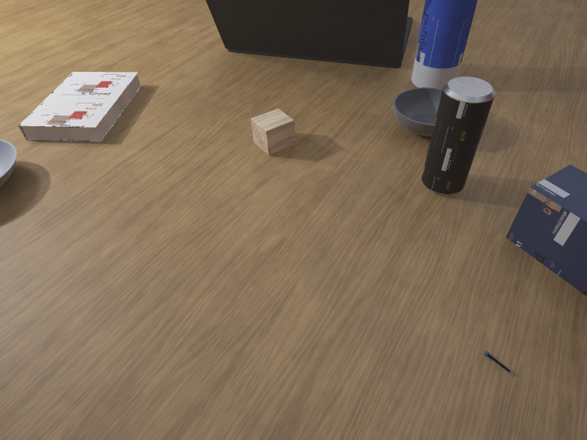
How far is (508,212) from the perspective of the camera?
19.48 inches

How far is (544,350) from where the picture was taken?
14.59 inches

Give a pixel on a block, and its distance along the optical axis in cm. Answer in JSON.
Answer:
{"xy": [273, 131], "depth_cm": 56.8}

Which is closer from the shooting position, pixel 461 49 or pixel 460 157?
pixel 460 157

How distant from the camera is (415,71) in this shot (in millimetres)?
710

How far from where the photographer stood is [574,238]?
39.5 centimetres

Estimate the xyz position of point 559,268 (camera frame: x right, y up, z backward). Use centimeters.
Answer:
(27.0, -4.9, -42.2)

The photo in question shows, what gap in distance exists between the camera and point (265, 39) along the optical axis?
0.79 m

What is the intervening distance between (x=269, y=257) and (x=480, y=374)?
231 millimetres

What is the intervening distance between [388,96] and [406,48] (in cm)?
20.0

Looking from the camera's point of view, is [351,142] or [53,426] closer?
[53,426]

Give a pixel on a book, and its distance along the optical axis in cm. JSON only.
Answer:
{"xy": [82, 107], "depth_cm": 65.3}

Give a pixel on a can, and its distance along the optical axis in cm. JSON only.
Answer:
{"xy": [456, 133], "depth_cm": 45.4}

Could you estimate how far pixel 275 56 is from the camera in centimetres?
82.2

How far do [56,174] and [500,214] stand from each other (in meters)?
0.58

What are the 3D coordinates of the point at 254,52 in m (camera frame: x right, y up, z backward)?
(-0.078, 0.334, -0.829)

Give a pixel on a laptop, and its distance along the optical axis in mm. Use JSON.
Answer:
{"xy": [316, 29], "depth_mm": 732}

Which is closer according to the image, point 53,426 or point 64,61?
point 53,426

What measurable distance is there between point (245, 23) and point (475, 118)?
49.6 centimetres

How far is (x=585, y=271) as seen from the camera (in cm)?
39.9

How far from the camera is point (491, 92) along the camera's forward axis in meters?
0.43
